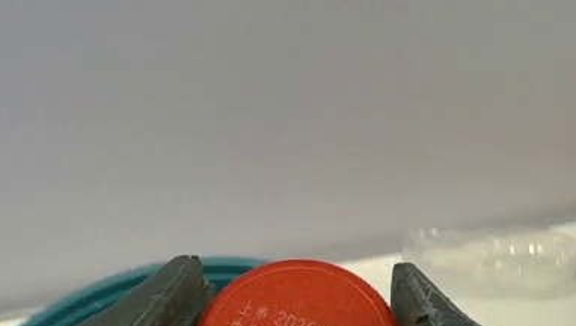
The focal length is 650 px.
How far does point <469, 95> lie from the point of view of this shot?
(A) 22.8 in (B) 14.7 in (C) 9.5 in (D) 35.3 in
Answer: A
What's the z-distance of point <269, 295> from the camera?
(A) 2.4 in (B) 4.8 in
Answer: B
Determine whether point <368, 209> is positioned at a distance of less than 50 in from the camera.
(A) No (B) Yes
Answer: B
